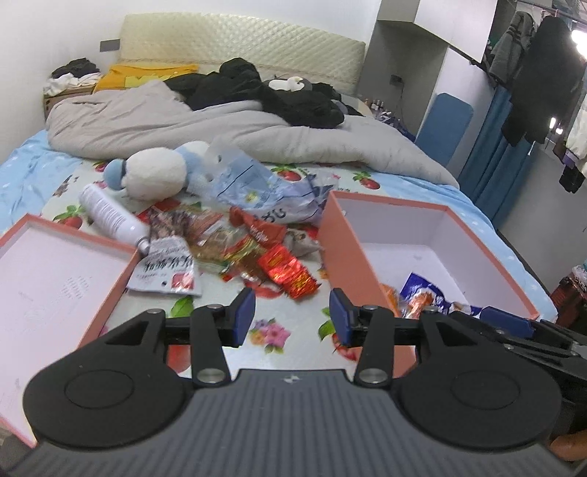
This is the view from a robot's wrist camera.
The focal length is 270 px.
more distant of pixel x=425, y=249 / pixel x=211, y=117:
pixel x=211, y=117
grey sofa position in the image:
not in view
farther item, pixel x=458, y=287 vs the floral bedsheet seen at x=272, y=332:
pixel x=458, y=287
